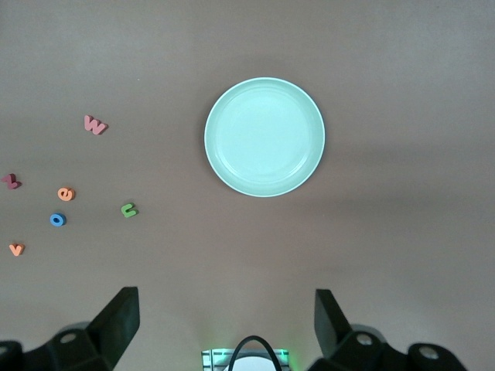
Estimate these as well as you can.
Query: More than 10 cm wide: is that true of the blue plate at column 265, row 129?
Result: Yes.
